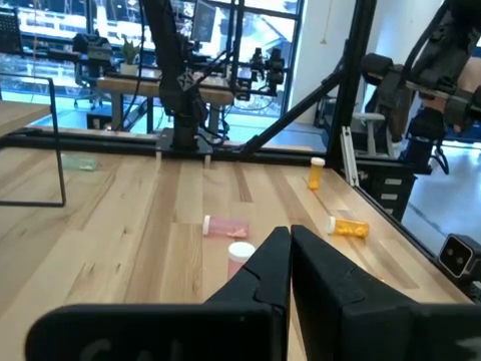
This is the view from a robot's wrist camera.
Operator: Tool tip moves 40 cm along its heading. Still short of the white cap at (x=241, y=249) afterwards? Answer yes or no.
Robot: no
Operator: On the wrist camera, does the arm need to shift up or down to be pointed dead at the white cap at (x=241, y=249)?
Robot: down
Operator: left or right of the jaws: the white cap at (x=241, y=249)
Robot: left
